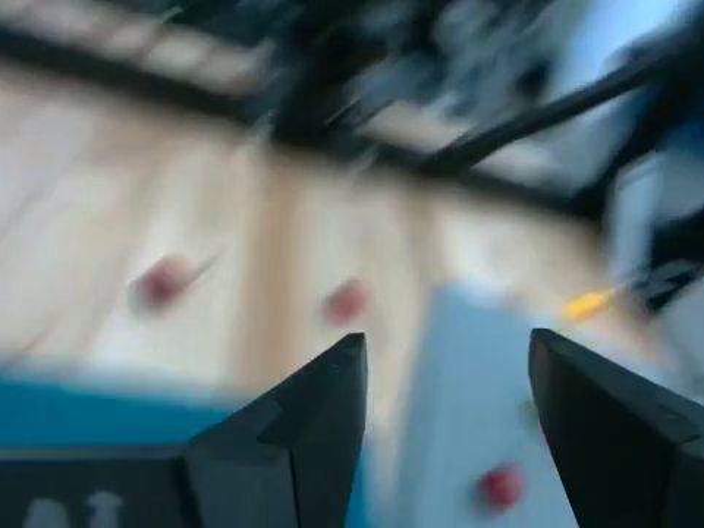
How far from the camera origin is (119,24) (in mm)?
549

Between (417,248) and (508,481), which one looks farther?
(417,248)

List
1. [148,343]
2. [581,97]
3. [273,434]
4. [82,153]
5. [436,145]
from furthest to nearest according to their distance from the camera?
[436,145], [581,97], [82,153], [148,343], [273,434]

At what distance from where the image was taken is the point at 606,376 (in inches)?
2.95

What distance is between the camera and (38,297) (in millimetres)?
287

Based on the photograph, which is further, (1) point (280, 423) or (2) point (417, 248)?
(2) point (417, 248)

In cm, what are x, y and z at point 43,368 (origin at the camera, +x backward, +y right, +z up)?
(-25.6, -15.5, -5.3)

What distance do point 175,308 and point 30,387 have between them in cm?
11.8

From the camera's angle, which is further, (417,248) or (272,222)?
(417,248)

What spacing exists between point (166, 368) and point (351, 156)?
306 millimetres

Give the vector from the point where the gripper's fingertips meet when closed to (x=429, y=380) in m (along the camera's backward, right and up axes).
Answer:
(-0.212, 0.031, -0.059)

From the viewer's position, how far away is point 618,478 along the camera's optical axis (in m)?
0.07

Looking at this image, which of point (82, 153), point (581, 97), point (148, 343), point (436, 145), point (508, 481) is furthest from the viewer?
point (436, 145)

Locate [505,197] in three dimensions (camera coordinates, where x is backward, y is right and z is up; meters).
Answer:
(-0.565, 0.188, 0.082)

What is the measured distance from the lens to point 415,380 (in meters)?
0.32

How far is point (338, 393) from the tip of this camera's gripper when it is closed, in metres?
0.04

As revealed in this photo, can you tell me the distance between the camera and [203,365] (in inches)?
11.14

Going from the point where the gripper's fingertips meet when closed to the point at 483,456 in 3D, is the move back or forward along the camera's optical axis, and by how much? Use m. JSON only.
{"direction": "forward", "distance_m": 0.178}

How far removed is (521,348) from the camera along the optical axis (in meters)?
0.37

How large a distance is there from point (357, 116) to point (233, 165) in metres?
0.15

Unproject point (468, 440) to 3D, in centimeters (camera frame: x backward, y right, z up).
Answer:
(-29.1, 7.4, -11.1)

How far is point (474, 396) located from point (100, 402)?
0.22 m

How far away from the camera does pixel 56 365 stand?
0.26 m

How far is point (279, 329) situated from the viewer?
0.32m

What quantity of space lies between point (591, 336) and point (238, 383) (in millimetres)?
317

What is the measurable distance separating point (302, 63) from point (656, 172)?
420 millimetres

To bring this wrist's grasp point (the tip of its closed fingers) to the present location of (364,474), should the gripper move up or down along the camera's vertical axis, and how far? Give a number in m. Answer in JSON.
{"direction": "down", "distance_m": 0.075}
